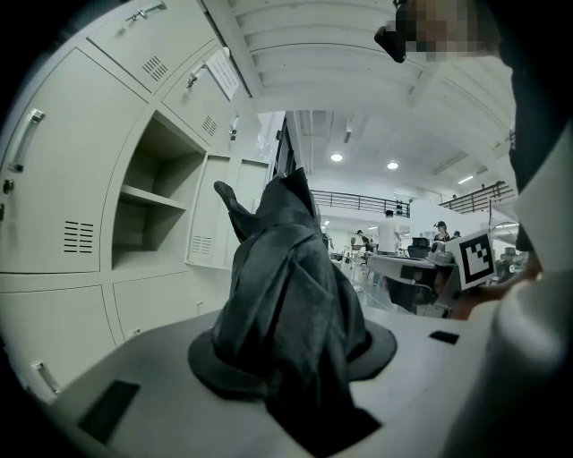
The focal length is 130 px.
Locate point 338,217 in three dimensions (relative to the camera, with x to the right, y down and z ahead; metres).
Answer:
(2.421, -0.586, 6.138)

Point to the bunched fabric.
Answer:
[286,305]

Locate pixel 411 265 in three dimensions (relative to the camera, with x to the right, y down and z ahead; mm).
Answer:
(160, 46, 136)

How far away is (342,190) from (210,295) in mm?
6747

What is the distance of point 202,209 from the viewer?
1.431ft

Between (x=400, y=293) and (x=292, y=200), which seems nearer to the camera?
(x=292, y=200)

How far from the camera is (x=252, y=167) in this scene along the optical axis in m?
0.47

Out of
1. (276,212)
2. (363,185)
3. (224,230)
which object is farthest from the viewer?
(363,185)

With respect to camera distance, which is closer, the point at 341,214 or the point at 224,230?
the point at 224,230

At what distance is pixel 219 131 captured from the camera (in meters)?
0.46

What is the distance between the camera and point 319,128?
13.332 feet

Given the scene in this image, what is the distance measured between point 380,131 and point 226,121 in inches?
202.17

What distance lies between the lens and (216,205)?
0.45 m

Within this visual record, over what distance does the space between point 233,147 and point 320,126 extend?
4.90 m

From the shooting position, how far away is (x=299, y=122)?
3.86 m

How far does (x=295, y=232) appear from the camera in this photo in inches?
3.58

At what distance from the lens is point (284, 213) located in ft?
0.34

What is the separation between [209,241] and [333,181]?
22.379ft
